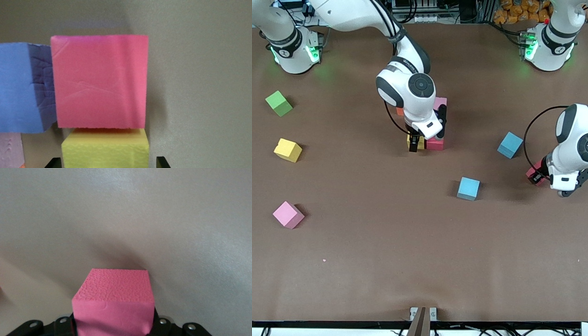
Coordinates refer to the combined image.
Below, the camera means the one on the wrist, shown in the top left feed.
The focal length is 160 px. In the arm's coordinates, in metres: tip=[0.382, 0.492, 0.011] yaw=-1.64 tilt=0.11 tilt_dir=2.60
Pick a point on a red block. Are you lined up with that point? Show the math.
Red block: at (100, 81)
Where the gripper would land: (109, 159)
Offset right in the picture ≈ 0.001 m
Offset up in the picture ≈ 0.083 m
Picture right, in the arm's axes = (cos(yaw), sin(yaw)) = (cos(-1.64), sin(-1.64)) = (-0.069, -0.998)
Picture up, in the arm's axes = (-sin(yaw), cos(yaw)) = (0.998, -0.069)
Move = offset right × picture right + offset up × picture up = 0.001 × (-0.069, -0.998) + 0.083 × (0.998, -0.069) = (0.083, -0.007) m
Goal = tip + move = (0.382, 0.492) + (0.083, -0.007) = (0.465, 0.485) m
Length of the move = √(0.083² + (-0.007)²) = 0.083 m
Lined up (within 0.02 m)? 0.083 ≥ 0.02, so no
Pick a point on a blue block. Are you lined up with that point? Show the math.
Blue block: at (12, 87)
Where the gripper would land: (109, 159)
Offset right in the picture ≈ -0.056 m
Offset up in the picture ≈ 0.080 m
Picture right, in the arm's axes = (cos(yaw), sin(yaw)) = (cos(-1.64), sin(-1.64)) = (-0.069, -0.998)
Picture up, in the arm's axes = (-sin(yaw), cos(yaw)) = (0.998, -0.069)
Move = offset right × picture right + offset up × picture up = -0.056 × (-0.069, -0.998) + 0.080 × (0.998, -0.069) = (0.084, 0.050) m
Goal = tip + move = (0.382, 0.492) + (0.084, 0.050) = (0.466, 0.542) m
Length of the move = √(0.084² + 0.050²) = 0.098 m
Lined up (within 0.02 m)? 0.098 ≥ 0.02, so no
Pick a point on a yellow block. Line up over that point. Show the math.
Yellow block: at (104, 166)
Where the gripper would land: (109, 159)
Offset right in the picture ≈ 0.002 m
Offset up in the picture ≈ 0.026 m (as if seen from straight overhead; perspective puts the point's pixel below the landing spot)
Picture right, in the arm's axes = (cos(yaw), sin(yaw)) = (cos(-1.64), sin(-1.64)) = (-0.069, -0.998)
Picture up, in the arm's axes = (-sin(yaw), cos(yaw)) = (0.998, -0.069)
Move = offset right × picture right + offset up × picture up = 0.002 × (-0.069, -0.998) + 0.026 × (0.998, -0.069) = (0.026, -0.004) m
Goal = tip + move = (0.382, 0.492) + (0.026, -0.004) = (0.408, 0.488) m
Length of the move = √(0.026² + (-0.004)²) = 0.026 m
Lined up before the move (within 0.02 m)? 0.026 ≥ 0.02, so no
